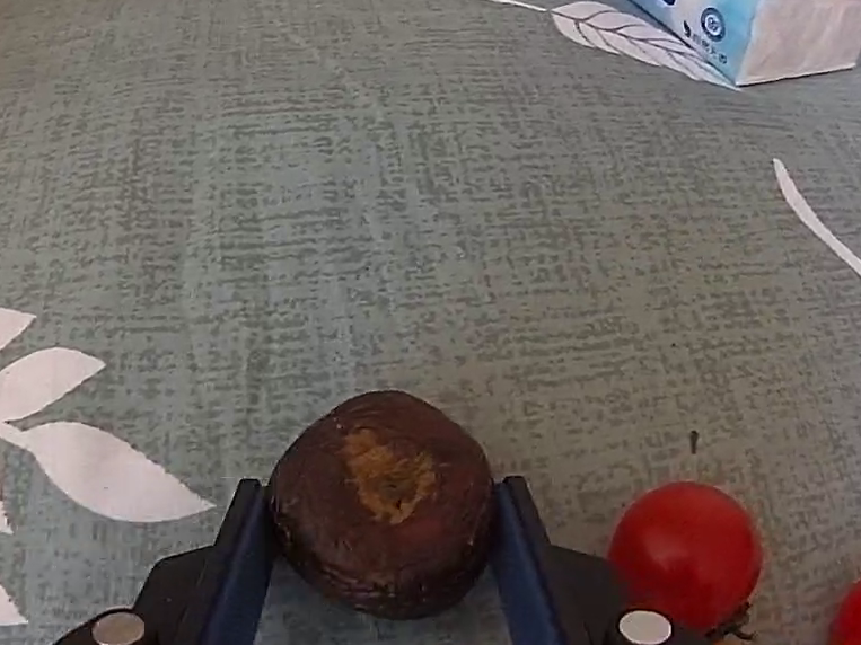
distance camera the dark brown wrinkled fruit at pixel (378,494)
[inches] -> Roughly 4.3 inches from the viewpoint.
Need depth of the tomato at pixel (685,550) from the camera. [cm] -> Close to 10.3 centimetres.
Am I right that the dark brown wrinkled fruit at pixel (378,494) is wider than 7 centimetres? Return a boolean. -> false
